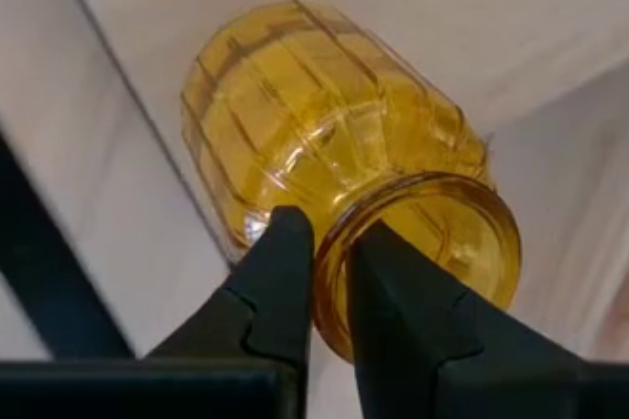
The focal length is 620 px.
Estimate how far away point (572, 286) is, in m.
0.291
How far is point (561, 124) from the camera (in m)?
0.277
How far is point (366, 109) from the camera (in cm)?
11.4
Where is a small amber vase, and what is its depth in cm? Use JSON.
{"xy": [324, 134], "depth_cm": 11.3}
